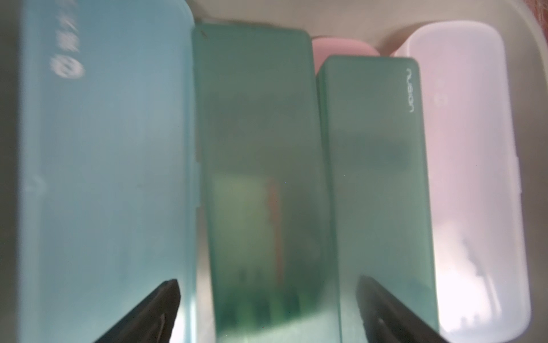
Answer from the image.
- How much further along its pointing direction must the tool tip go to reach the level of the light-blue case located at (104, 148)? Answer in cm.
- 4.9 centimetres
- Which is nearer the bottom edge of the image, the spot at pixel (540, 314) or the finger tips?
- The spot at pixel (540, 314)
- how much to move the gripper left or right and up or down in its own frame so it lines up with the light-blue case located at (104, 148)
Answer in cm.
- 10.0 centimetres left, 5.0 centimetres up
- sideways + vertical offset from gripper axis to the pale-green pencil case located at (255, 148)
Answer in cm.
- 0.8 centimetres left, 5.2 centimetres up
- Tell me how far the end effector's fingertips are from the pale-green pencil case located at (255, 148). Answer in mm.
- 67 millimetres
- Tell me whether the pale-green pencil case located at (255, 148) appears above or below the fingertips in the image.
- Above
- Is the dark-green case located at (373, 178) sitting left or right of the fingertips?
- Right
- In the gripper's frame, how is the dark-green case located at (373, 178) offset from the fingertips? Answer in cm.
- 6.5 centimetres right, 3.3 centimetres up, 4.4 centimetres forward
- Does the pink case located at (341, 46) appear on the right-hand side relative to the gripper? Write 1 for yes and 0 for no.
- 1
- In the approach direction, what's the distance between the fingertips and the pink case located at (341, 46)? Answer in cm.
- 12.0 centimetres
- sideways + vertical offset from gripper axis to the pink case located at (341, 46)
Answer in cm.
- 5.7 centimetres right, 10.6 centimetres up
